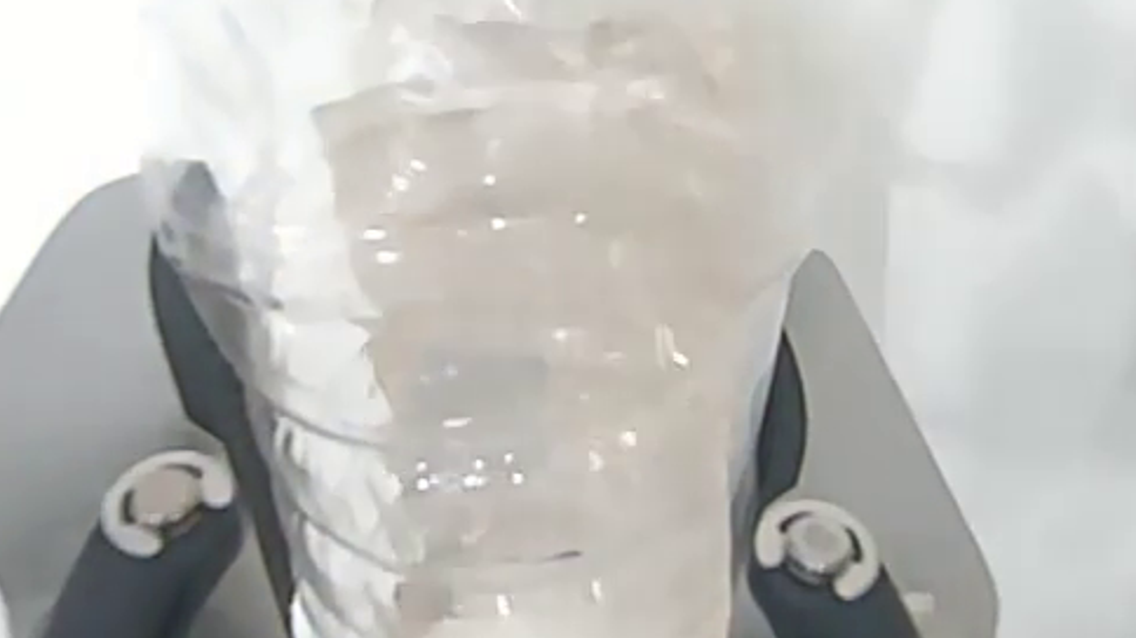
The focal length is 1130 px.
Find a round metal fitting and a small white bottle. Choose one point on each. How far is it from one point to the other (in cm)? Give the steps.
Round metal fitting: at (160, 496), depth ≈ 9.3 cm
Small white bottle: at (472, 202), depth ≈ 9.3 cm
Offset across the image ≈ 3.6 cm
Depth offset = 9.3 − 9.3 = 0.0 cm
Total distance = √(offset across the image² + depth offset²) = √(3.6² + 0.0²) = 3.6 cm
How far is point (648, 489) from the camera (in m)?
0.109
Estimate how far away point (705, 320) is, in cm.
10.5
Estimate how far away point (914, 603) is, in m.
0.095
